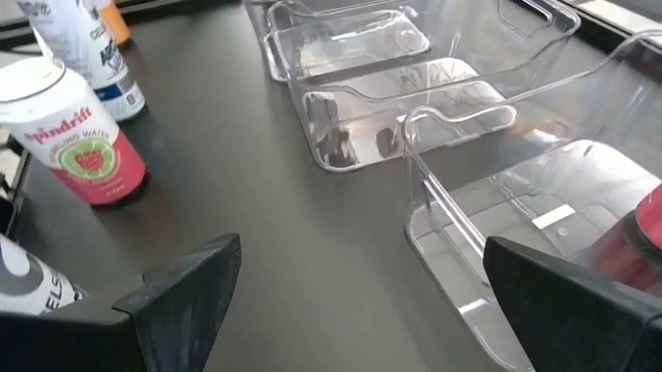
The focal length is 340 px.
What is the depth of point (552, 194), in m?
0.304
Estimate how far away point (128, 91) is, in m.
0.389
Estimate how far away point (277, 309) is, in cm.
25.3
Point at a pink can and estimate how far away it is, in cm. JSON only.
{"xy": [89, 134], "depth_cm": 27.2}
